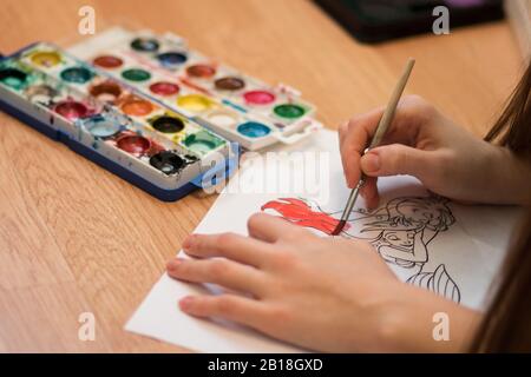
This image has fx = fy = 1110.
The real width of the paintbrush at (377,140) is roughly 5 millimetres.
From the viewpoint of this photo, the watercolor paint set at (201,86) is 848 millimetres away.
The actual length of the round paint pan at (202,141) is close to 28 millimetres.
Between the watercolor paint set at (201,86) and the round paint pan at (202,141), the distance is 82 millimetres.
